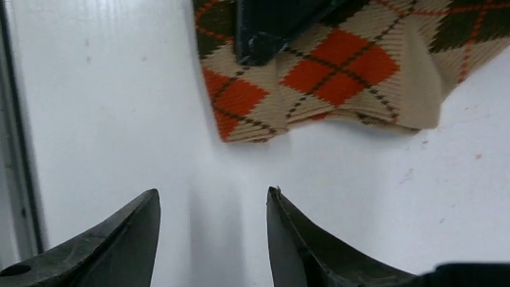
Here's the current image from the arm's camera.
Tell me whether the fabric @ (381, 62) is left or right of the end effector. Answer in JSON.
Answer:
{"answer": "right"}
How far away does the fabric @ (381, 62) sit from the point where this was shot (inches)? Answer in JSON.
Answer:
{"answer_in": 7}
